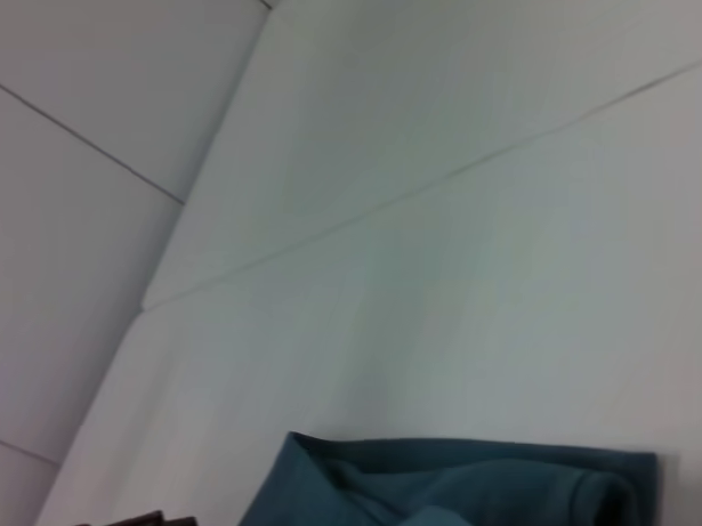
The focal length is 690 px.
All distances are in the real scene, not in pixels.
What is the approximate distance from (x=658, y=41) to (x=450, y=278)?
17.7 centimetres

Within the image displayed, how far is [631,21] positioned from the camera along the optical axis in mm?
416

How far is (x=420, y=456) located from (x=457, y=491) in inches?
2.50

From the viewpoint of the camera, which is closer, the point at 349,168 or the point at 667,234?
the point at 667,234

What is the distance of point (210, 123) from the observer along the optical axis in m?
1.08

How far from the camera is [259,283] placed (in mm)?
646

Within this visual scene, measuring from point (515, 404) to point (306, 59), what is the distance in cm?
64.8

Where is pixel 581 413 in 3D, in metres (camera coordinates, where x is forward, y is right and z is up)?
(0.304, 0.101, -0.066)

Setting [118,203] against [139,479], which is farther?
[118,203]

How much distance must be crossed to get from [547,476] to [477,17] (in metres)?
0.42

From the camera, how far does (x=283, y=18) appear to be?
1.08 meters

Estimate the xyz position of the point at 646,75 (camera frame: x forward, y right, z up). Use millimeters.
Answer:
(382, 162, 103)

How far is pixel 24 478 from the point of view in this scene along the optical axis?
2.872ft

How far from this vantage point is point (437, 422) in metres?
0.37

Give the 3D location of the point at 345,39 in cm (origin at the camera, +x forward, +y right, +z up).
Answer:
(80.4, -0.7, 25.9)

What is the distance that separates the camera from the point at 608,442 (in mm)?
288

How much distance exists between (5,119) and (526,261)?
2.541 ft

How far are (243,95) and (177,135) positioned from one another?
0.12m

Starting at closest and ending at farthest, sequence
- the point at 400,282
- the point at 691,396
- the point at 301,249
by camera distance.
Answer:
the point at 691,396
the point at 400,282
the point at 301,249

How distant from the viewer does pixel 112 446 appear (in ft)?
2.40

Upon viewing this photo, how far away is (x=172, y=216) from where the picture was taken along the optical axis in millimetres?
1026

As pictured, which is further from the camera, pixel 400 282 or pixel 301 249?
pixel 301 249

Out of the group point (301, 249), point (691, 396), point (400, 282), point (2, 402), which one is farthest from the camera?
point (2, 402)
